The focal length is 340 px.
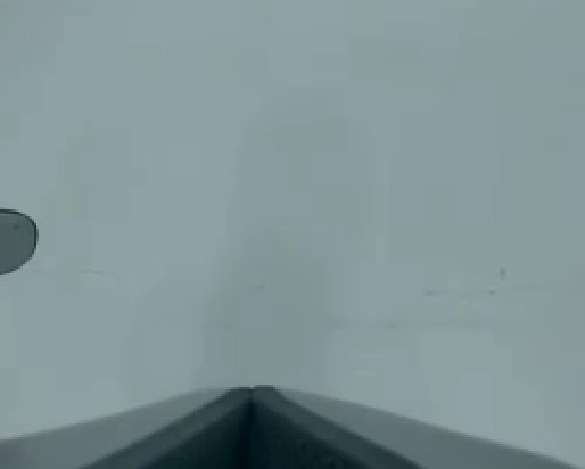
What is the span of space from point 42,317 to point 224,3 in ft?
2.728

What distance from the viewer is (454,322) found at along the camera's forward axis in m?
0.479

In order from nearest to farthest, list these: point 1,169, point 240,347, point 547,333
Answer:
point 547,333 < point 240,347 < point 1,169

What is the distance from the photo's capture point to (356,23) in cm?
54.3

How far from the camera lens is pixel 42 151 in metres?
0.731

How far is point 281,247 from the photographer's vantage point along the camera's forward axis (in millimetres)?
554

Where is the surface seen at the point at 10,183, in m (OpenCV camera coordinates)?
(-0.778, -0.138, 0.760)

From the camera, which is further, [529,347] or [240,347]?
[240,347]

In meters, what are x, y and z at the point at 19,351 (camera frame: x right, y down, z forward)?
(-0.695, 0.315, 0.703)

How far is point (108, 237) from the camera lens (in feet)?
2.125

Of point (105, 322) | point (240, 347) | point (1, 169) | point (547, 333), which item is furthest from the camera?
point (1, 169)

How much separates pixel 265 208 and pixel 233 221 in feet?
0.201

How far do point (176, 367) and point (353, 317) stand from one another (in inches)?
13.10

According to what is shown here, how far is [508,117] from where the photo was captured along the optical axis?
474mm

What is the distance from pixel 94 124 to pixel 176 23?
29.5 centimetres

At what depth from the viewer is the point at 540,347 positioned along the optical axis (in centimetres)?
44.3

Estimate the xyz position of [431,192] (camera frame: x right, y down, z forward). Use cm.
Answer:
(20.7, -6.1, 50.0)

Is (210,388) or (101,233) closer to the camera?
(210,388)

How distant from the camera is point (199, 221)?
0.595m

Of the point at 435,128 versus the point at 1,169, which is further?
the point at 1,169

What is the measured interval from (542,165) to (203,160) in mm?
555

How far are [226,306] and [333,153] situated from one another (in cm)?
30.9

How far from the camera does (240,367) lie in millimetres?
555
